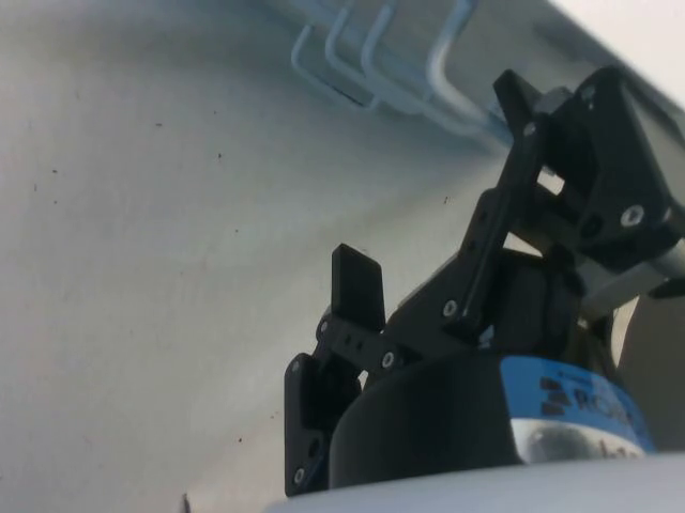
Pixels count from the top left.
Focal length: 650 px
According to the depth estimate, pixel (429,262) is fifty-five centimetres from the camera.
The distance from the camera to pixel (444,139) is fifty-two centimetres.
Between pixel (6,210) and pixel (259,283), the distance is nineteen centimetres.
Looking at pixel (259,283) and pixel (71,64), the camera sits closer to pixel (71,64).
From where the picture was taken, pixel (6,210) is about forty-six centimetres away.
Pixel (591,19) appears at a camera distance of fifteen centimetres.
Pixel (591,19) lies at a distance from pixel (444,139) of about thirty-seven centimetres.
